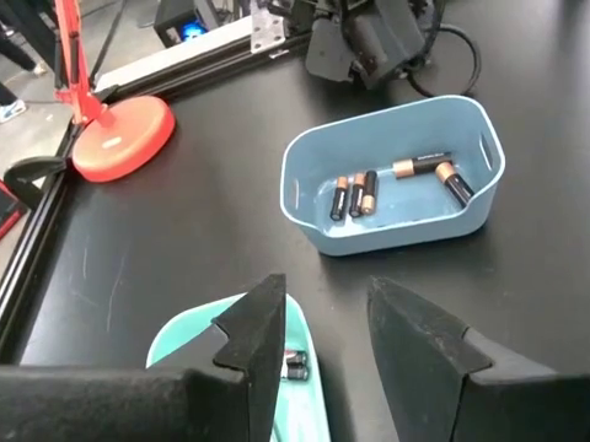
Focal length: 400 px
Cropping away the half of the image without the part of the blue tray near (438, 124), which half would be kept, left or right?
Right
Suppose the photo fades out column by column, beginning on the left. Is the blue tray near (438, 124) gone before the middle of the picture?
No
